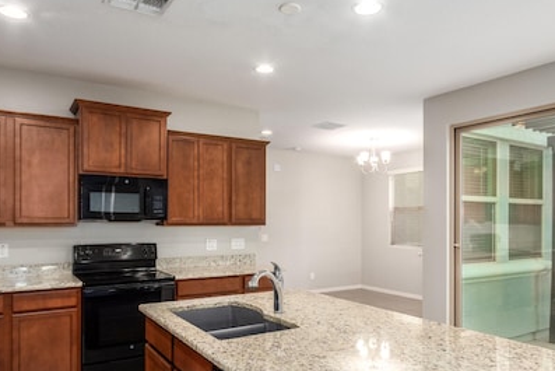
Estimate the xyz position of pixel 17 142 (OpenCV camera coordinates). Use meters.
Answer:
(-2.08, -0.34, 3.41)

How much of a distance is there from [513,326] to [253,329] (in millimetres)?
2993

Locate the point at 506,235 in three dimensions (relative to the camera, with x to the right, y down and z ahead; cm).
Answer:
(216, 48, 399)

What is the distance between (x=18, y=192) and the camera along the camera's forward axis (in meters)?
3.37

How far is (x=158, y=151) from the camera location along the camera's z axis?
3908 mm

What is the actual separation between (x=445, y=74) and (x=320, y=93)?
1155 millimetres

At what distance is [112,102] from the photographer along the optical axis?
13.3ft

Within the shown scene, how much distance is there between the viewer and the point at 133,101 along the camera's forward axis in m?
4.16

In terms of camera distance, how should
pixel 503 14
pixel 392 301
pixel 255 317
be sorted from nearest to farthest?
pixel 255 317 < pixel 503 14 < pixel 392 301

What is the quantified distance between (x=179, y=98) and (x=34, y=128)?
1416 mm

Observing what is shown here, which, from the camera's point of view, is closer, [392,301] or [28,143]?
[28,143]

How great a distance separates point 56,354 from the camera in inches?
123

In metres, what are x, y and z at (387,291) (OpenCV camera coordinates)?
(2.01, 1.95, 7.60)

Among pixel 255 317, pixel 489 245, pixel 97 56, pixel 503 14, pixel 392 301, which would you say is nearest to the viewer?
pixel 255 317

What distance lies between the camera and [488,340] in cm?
170

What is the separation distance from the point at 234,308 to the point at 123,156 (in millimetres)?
2035

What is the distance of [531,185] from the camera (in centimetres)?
381

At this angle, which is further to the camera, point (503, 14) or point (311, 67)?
point (311, 67)

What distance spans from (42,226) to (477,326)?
13.5 ft

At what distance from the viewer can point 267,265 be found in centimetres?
649

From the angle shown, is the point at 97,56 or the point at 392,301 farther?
the point at 392,301

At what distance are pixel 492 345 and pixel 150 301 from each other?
8.73ft

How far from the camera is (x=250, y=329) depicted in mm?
2108
